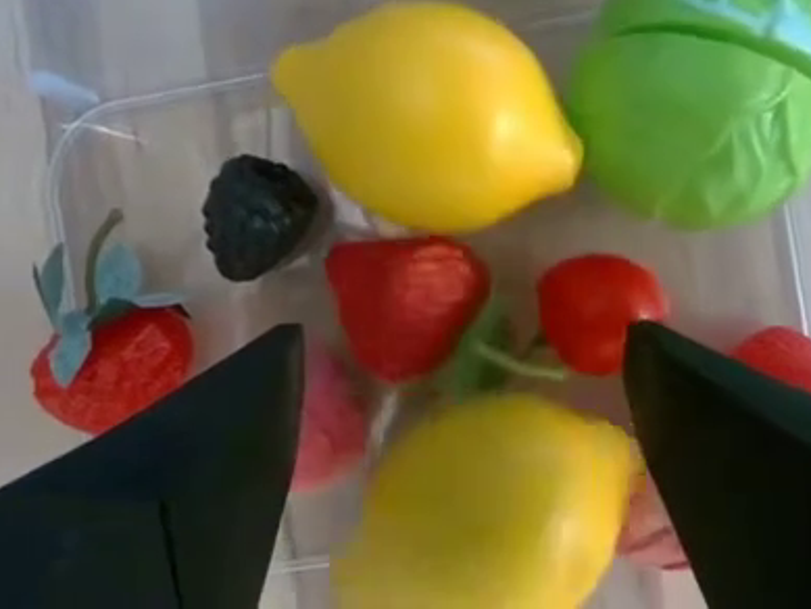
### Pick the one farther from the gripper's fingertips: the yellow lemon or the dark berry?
the dark berry

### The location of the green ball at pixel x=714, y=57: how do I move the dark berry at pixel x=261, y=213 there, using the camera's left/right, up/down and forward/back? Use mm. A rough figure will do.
82 mm to the right, 25 mm up, 29 mm back

